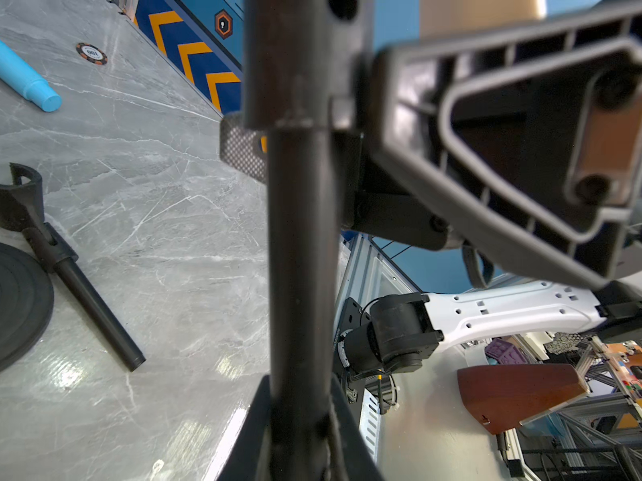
[request] Is pixel <276, 431> nearer to the point the photo was taken from than pixel <105, 43>?
[reply] Yes.
[request] Camera distance of pixel <157, 261>?
[reply] 31.3 cm.
[request] Say the depth of pixel <149, 326>.
[reply] 27.5 cm.
[request] Could you check which is nearer to the camera, pixel <110, 254> or pixel <379, 390>?
[reply] Pixel <110, 254>.
[request] Estimate the camera's range to pixel <113, 47>.
[reply] 43.8 cm.
[request] Distance between pixel <113, 47> and pixel <105, 43> please
[reply] 1.2 cm.
